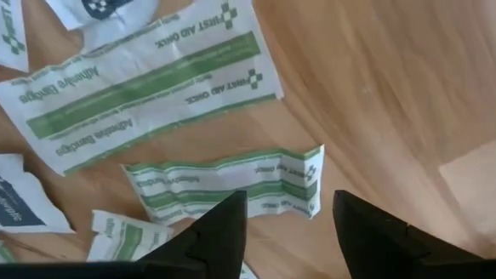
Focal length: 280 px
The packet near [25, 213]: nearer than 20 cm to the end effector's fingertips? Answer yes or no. Yes.
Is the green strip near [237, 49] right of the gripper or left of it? Left.
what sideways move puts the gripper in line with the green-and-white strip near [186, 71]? 4 cm to the left.
